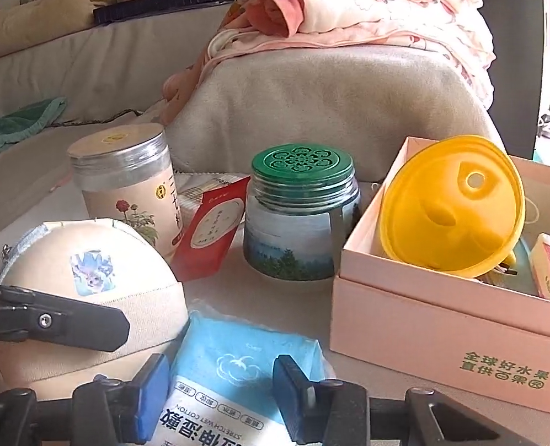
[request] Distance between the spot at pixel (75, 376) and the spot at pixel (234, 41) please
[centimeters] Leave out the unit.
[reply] 38.4
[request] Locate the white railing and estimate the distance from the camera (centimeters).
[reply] not visible
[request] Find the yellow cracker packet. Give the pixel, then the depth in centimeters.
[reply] not in frame
